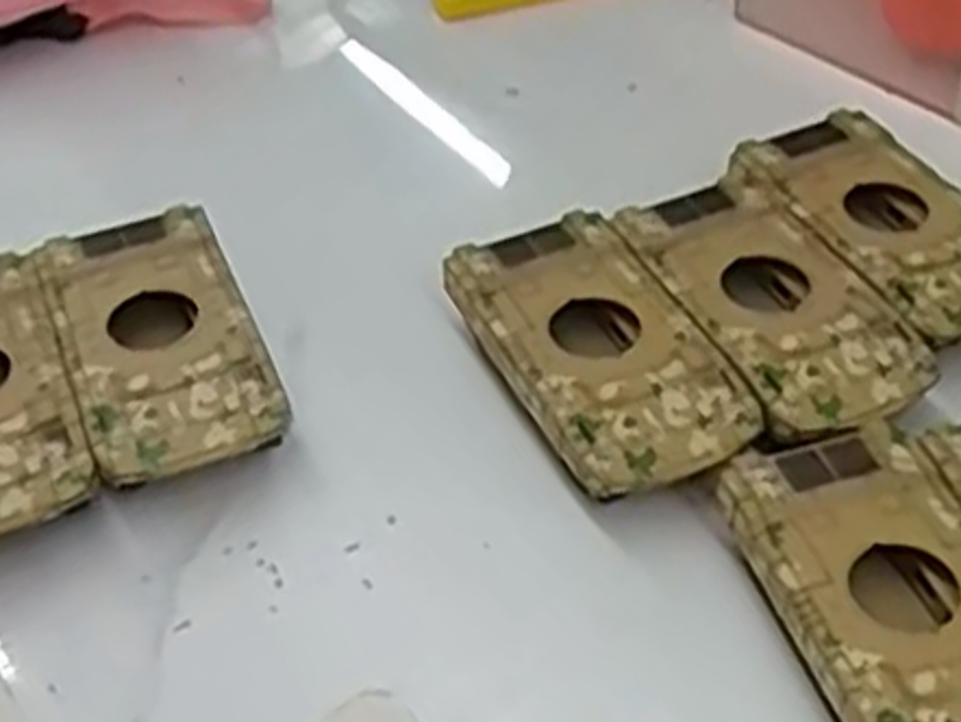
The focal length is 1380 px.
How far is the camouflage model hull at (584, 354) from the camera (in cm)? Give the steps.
Opposite edges: (515, 235), (687, 477)
True size ≈ 8.0 cm
Apparent size = sqrt((687 - 515)^2 + (477 - 235)^2) = 297 px
Distance = focal length * true size / apparent size = 1380 * 8.0 / 297 = 37.2 cm
